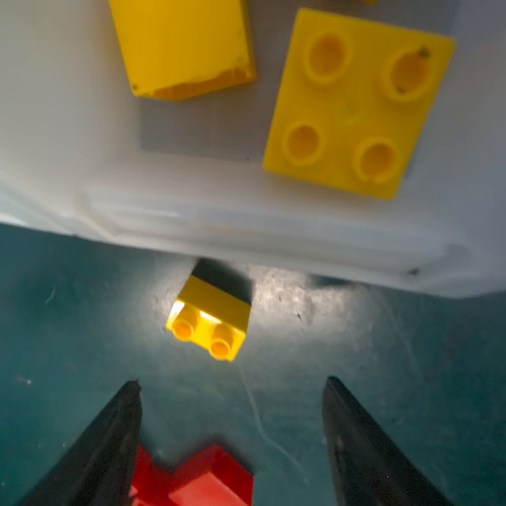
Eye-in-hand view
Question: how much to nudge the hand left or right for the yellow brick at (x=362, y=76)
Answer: 3 cm to the right

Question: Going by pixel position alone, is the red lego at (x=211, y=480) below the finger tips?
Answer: Yes

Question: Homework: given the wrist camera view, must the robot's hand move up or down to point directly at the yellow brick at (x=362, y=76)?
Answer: Up

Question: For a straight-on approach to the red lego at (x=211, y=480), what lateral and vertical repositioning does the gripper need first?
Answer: 1 cm to the left / 9 cm down

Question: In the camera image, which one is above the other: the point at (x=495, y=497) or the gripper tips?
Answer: The gripper tips

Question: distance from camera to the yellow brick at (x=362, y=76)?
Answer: 6 cm

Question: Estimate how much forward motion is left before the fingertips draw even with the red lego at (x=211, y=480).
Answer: 2 cm

